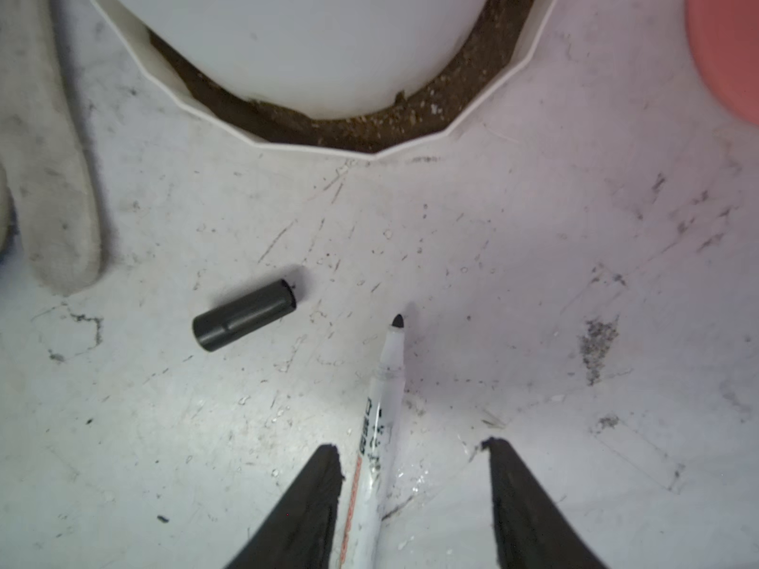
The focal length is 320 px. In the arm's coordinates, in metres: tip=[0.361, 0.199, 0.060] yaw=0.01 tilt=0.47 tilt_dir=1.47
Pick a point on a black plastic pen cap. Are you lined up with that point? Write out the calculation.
Black plastic pen cap: pixel (262, 307)
Where the gripper would land: (402, 413)
Gap right in the image ≈ -0.053 m
Gap up in the image ≈ 0.040 m
Image right, in the arm's axes = (cos(yaw), sin(yaw)) = (cos(0.01), sin(0.01)) = (1.000, 0.010)
Image up, in the arm's axes = (-sin(yaw), cos(yaw)) = (-0.010, 1.000)
Move = gap right * image right + gap up * image up = -0.053 * (1.000, 0.010) + 0.040 * (-0.010, 1.000) = (-0.053, 0.039) m
Goal = tip + move = (0.361, 0.199) + (-0.053, 0.039) = (0.308, 0.238) m
Distance to move = sqrt((-0.053)^2 + 0.039^2) = 0.066 m
Lined up (within 0.02 m)? 0.066 >= 0.02, so no
